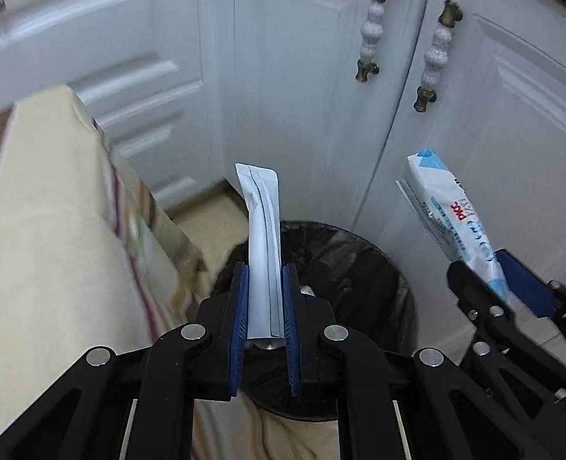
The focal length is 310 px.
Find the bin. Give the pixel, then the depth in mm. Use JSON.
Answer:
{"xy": [366, 275], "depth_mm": 442}

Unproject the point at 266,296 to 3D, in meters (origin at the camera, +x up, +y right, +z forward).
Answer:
(-0.025, -0.006, 0.113)

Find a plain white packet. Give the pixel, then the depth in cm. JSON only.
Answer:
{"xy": [262, 245], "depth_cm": 12.7}

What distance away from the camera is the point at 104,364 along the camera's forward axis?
0.207ft

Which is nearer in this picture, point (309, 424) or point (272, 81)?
point (272, 81)

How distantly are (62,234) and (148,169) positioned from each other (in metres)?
0.542

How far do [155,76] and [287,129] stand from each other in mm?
275

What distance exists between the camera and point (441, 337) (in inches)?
17.52

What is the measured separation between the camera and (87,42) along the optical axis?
356mm

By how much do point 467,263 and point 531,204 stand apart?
17.6 cm

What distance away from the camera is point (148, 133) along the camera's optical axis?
1.895 ft

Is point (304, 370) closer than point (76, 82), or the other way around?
point (304, 370)

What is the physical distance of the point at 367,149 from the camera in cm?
38.6

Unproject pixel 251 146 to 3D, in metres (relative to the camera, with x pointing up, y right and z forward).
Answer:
(0.175, -0.065, 0.634)

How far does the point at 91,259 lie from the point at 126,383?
108 mm

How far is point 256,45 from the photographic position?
0.442 metres

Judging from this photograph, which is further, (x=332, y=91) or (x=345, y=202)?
(x=345, y=202)

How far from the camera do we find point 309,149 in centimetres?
48.3

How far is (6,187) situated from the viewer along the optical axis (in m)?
0.161
